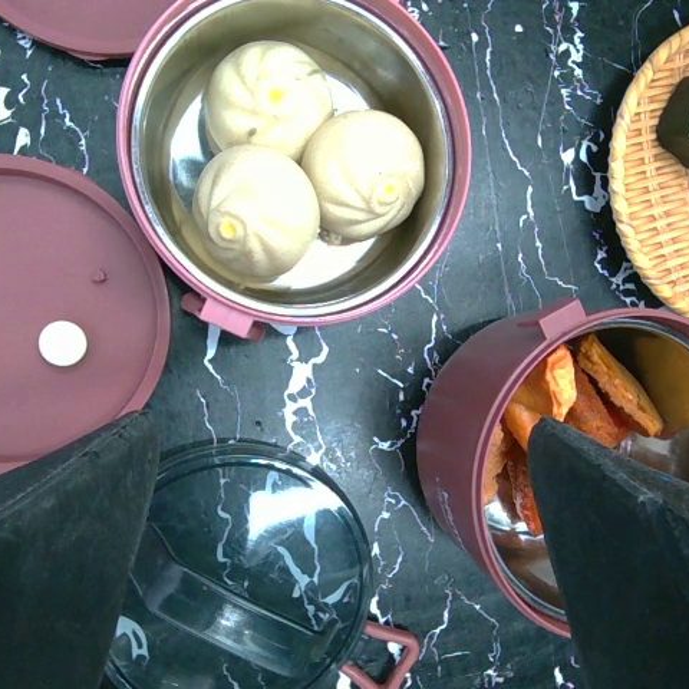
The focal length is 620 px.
<question>Which gripper side, right or left, should face the maroon lid seen at (96, 29) for a sideways push, as the camera sees it?
[a] left
[b] right</question>
<answer>[a]</answer>
<question>Which side of centre would the maroon lid seen at (96, 29) appear on in a copy of this photo wrongly mirrored left-to-right twice, left or right?
[a] left
[b] right</question>
<answer>[a]</answer>
